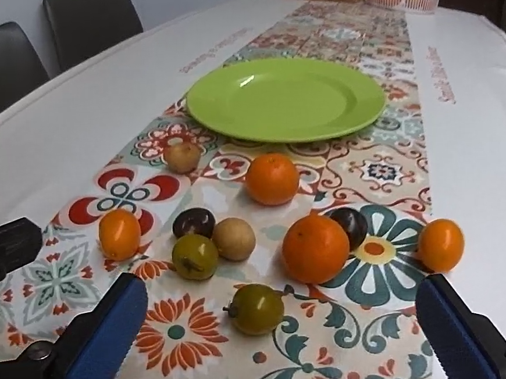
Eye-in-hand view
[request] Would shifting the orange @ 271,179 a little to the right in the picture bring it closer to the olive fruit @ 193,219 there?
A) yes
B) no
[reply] B) no
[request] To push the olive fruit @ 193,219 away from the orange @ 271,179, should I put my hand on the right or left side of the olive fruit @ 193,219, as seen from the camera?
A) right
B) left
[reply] A) right
